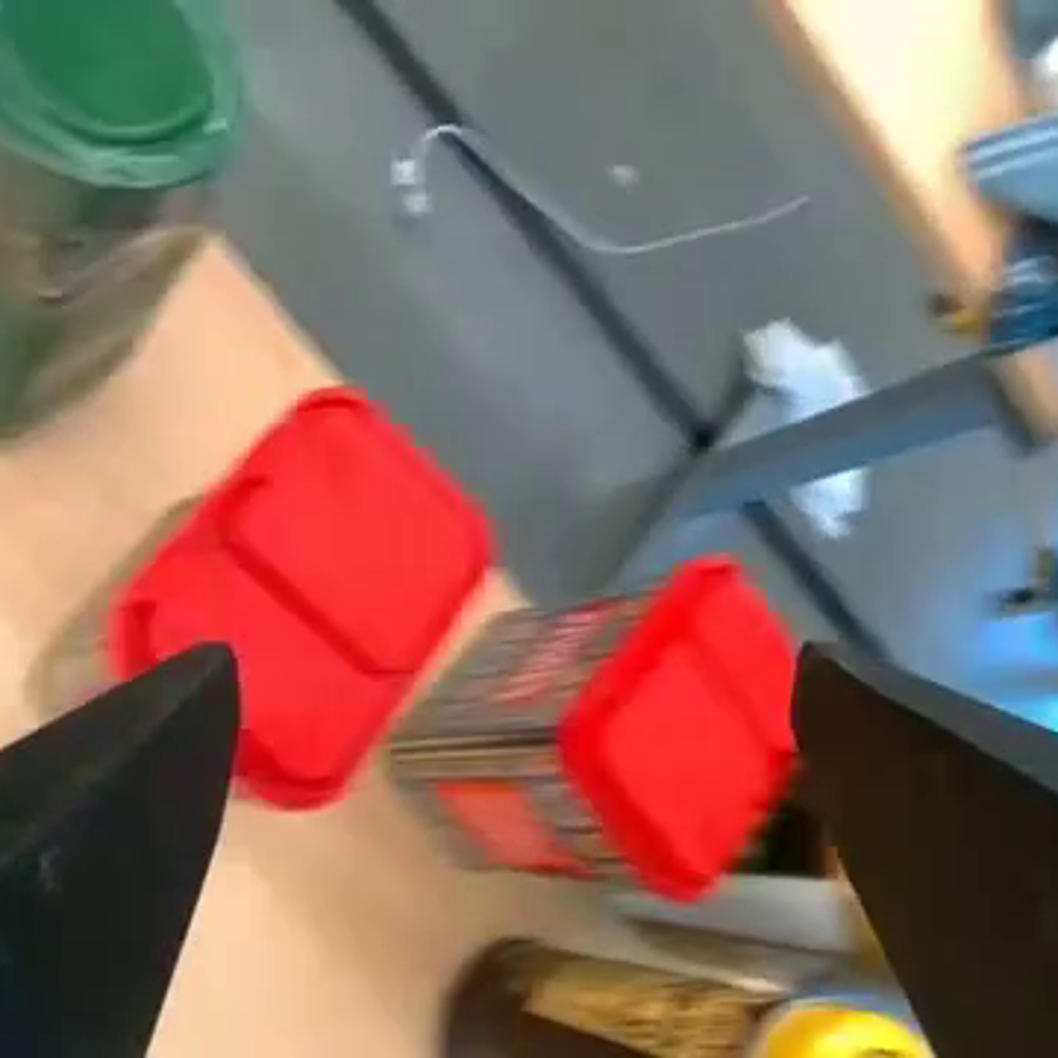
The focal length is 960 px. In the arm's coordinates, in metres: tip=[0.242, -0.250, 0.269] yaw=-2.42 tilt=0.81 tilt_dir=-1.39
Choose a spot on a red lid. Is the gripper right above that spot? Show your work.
Red lid: at (315, 571)
Going straight down, the gripper lands at: (342, 723)
Gap right in the image ≈ -0.007 m
Gap up in the image ≈ 0.024 m
Image right, in the arm's axes = (cos(yaw), sin(yaw)) = (cos(-2.42), sin(-2.42)) = (-0.751, -0.661)
Image up, in the arm's axes = (-sin(yaw), cos(yaw)) = (0.661, -0.751)
Move = gap right × image right + gap up × image up = -0.007 × (-0.751, -0.661) + 0.024 × (0.661, -0.751) = (0.021, -0.013) m
New position = tip + move = (0.242, -0.250) + (0.021, -0.013) = (0.263, -0.263) m
Distance to move = √(0.021² + (-0.013)²) = 0.025 m
Lined up (within 0.02 m)? 0.025 ≥ 0.02, so no
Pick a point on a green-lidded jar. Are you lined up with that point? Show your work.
Green-lidded jar: at (89, 86)
Going straight down, the gripper lands at: (342, 723)
Gap right in the image ≈ -0.053 m
Gap up in the image ≈ 0.080 m
Image right, in the arm's axes = (cos(yaw), sin(yaw)) = (cos(-2.42), sin(-2.42)) = (-0.751, -0.661)
Image up, in the arm's axes = (-sin(yaw), cos(yaw)) = (0.661, -0.751)
Move = gap right × image right + gap up × image up = -0.053 × (-0.751, -0.661) + 0.080 × (0.661, -0.751) = (0.093, -0.025) m
New position = tip + move = (0.242, -0.250) + (0.093, -0.025) = (0.335, -0.275) m
Distance to move = √(0.093² + (-0.025)²) = 0.096 m
Lined up (within 0.02 m)? 0.096 ≥ 0.02, so no
